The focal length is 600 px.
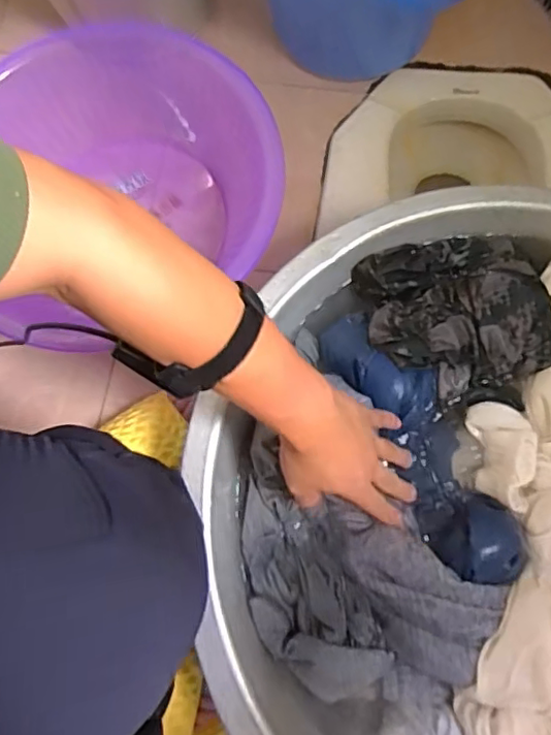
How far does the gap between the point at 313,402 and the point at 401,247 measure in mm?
281

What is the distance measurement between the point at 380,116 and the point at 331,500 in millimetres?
555

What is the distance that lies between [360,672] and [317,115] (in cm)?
68.2

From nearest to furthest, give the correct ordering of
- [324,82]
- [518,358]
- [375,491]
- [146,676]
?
1. [146,676]
2. [375,491]
3. [518,358]
4. [324,82]

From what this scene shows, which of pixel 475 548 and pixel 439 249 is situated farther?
pixel 439 249

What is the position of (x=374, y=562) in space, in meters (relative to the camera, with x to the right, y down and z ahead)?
(0.091, 0.175, 0.585)

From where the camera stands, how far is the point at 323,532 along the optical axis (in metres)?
0.637

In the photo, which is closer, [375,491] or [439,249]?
[375,491]

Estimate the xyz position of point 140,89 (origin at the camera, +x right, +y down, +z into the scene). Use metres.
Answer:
(-0.185, -0.383, 0.782)

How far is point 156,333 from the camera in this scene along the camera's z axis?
0.364 meters

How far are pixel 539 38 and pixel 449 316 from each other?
523mm

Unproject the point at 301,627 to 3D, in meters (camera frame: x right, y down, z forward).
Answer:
(0.025, 0.232, 0.590)

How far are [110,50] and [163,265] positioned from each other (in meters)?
0.543

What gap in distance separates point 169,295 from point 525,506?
42.5 cm

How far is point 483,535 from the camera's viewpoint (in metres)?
0.574

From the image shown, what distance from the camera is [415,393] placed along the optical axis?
2.042ft

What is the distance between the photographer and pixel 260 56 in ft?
2.798

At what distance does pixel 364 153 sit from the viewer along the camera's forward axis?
839mm

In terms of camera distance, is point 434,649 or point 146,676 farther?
point 434,649

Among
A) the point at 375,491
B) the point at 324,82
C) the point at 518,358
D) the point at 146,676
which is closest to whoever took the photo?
the point at 146,676

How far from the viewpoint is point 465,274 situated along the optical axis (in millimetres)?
653

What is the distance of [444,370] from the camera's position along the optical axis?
0.631 metres

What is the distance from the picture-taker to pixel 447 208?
632 millimetres
